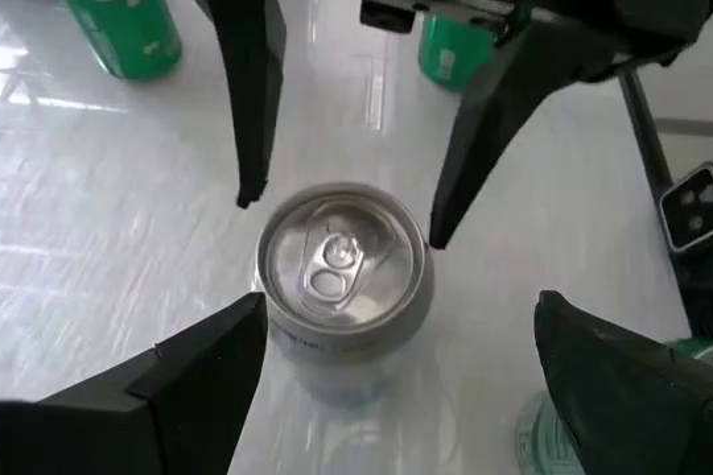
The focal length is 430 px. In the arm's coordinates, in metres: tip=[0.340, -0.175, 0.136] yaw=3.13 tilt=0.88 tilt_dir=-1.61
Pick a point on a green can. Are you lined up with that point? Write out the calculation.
Green can: at (130, 31)
Spot straight below the gripper: (394, 344)
Offset right in the image ≈ -0.173 m
Offset up in the image ≈ 0.241 m
Image right, in the arm's axes = (cos(yaw), sin(yaw)) = (cos(3.13), sin(3.13)) = (-1.000, 0.012)
Image up, in the arm's axes = (-sin(yaw), cos(yaw)) = (-0.012, -1.000)
Move = offset right × image right + offset up × image up = -0.173 × (-1.000, 0.012) + 0.241 × (-0.012, -1.000) = (0.170, -0.243) m
New position = tip + move = (0.340, -0.175) + (0.170, -0.243) = (0.510, -0.418) m
Distance to move = √(0.170² + (-0.243)²) = 0.297 m
Lined up (within 0.02 m)? 0.297 ≥ 0.02, so no
